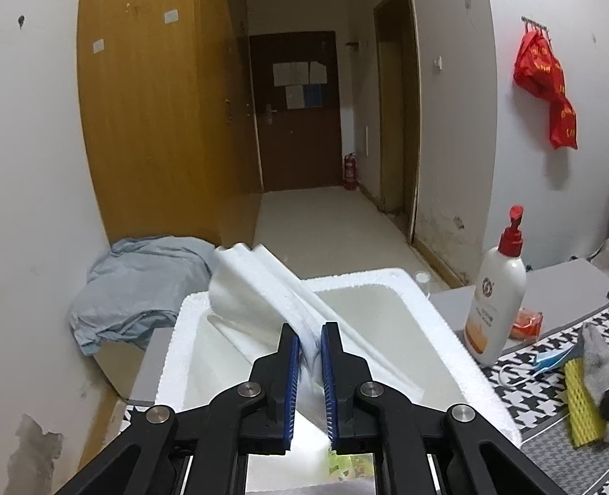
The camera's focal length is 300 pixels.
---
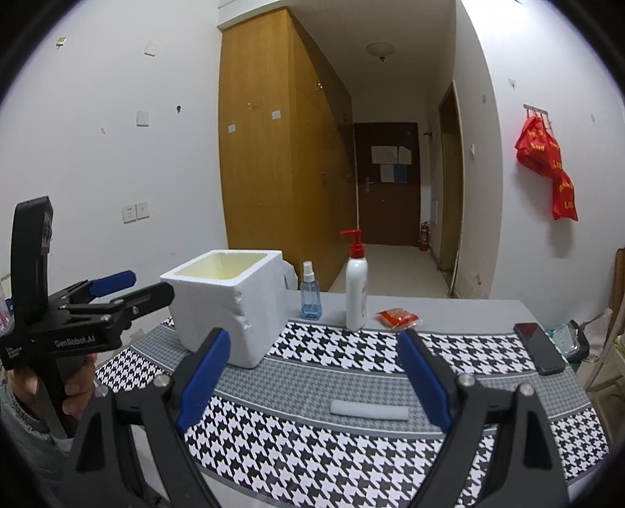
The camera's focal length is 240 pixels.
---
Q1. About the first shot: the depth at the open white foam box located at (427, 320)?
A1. 0.18 m

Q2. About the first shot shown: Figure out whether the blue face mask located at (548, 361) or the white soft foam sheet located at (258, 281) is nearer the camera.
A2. the white soft foam sheet

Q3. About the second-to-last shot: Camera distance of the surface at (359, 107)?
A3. 3.11 m

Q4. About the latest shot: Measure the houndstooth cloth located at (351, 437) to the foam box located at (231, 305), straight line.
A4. 0.25 m

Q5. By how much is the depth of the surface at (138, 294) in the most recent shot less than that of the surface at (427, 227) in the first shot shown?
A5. 1.81 m

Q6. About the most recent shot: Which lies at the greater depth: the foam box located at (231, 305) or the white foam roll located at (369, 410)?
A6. the foam box

